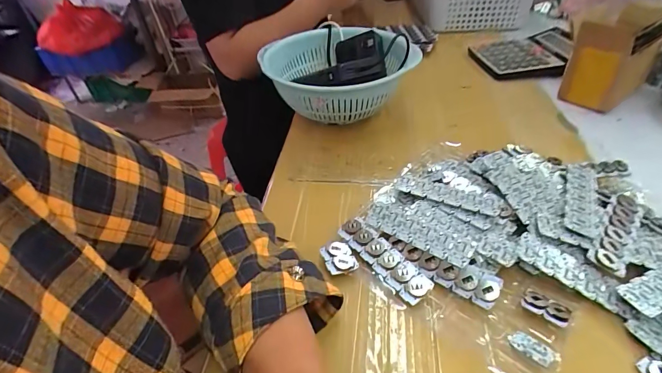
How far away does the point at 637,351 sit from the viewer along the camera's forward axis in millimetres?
282

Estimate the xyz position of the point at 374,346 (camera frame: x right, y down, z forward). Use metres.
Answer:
(0.037, 0.134, 0.299)

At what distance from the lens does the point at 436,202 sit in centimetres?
38.0

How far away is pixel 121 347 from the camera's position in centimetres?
21.0

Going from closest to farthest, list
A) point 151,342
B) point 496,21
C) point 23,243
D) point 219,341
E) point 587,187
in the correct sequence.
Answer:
point 23,243, point 151,342, point 219,341, point 587,187, point 496,21

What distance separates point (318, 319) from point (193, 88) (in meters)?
1.80

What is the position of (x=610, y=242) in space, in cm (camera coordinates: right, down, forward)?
(25.5, 5.1, 32.6)

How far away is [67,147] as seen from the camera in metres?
0.20

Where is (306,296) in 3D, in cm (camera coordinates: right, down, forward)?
(-1.8, 8.2, 26.6)

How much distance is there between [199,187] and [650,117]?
0.64 m

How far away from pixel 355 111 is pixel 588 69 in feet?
1.19

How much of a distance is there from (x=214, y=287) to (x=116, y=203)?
95 millimetres

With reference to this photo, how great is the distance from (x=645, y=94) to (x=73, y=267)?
2.477ft

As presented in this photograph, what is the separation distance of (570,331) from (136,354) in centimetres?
32.1

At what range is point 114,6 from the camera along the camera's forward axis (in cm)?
181.5

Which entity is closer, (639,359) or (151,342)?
(151,342)

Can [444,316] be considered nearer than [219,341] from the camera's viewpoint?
No

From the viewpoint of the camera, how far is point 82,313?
19.2cm

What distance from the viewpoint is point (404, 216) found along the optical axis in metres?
0.37

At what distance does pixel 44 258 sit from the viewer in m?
0.18

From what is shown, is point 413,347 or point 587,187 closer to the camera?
point 413,347

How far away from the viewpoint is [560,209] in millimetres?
357

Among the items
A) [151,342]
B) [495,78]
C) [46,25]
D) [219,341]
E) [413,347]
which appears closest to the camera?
[151,342]
